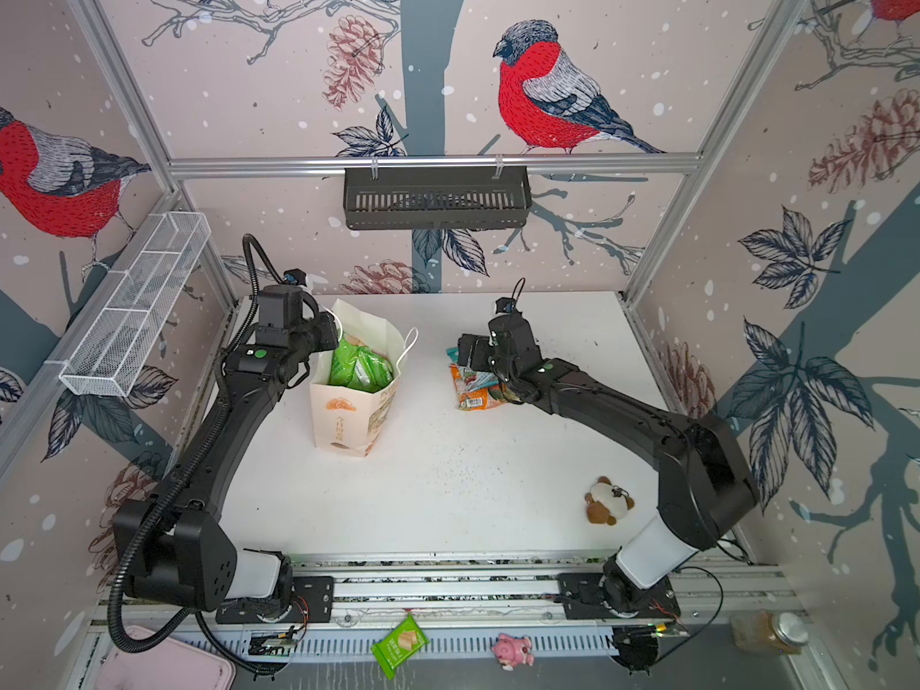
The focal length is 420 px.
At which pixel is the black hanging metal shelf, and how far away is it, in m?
(403, 201), 1.068 m
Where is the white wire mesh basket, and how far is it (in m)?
(178, 238), 0.934 m
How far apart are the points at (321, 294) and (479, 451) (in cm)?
65.2
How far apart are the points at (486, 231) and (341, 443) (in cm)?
65.4
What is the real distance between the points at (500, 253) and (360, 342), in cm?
50.1
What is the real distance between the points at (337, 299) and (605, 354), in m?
0.72
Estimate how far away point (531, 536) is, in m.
0.81
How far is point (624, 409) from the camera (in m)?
0.54
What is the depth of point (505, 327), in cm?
68.0
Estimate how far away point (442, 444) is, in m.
0.94
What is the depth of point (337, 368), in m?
0.91
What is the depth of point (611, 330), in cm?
115.9
